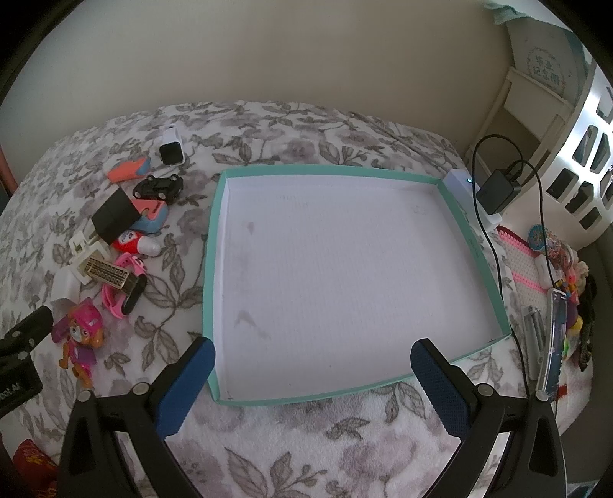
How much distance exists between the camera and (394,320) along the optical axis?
0.665 ft

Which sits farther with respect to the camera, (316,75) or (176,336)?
(316,75)

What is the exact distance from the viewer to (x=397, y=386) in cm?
17.6

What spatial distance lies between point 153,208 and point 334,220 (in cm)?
20.2

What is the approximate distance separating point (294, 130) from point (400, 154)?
0.18 m

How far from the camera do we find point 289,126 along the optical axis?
13.45 inches

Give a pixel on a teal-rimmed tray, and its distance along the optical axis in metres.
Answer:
(213,245), 0.189 metres

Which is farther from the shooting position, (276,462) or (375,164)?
(375,164)

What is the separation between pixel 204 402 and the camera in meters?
0.15

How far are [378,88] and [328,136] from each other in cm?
22.3

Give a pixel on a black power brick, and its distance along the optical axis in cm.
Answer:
[498,190], 23.8 cm

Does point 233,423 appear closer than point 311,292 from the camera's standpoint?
Yes

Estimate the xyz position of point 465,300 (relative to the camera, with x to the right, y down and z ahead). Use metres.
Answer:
(0.174, 0.034, 0.223)

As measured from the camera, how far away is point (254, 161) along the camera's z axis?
11.22 inches

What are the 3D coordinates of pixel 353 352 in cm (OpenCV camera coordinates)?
(3.6, 6.8, 18.5)

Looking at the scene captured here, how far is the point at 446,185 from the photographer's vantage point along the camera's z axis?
0.32 meters

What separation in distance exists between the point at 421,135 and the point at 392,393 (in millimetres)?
486

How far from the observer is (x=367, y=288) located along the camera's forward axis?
0.704 ft

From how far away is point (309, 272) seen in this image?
215 millimetres
